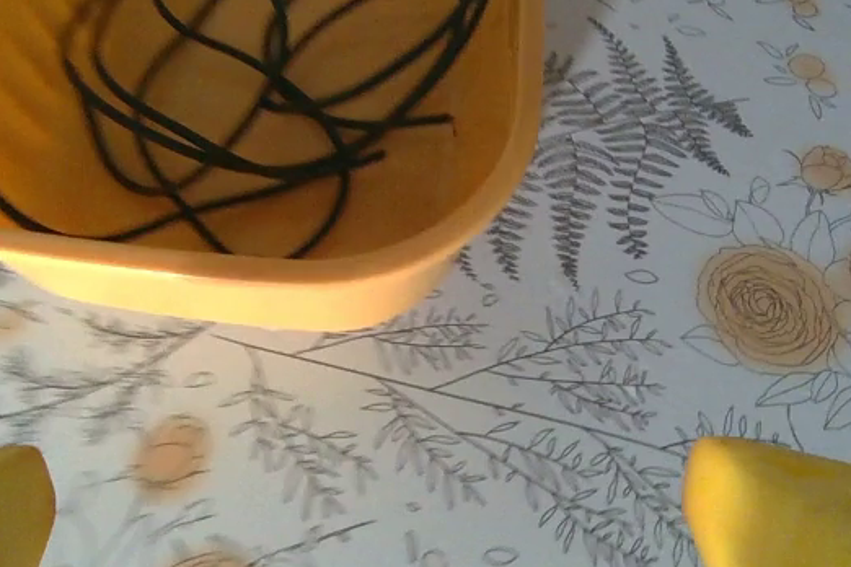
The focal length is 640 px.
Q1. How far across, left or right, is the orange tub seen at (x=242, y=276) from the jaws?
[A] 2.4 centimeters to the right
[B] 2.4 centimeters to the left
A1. [B]

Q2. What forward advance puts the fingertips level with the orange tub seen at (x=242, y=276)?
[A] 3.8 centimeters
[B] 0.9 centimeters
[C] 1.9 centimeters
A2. [A]

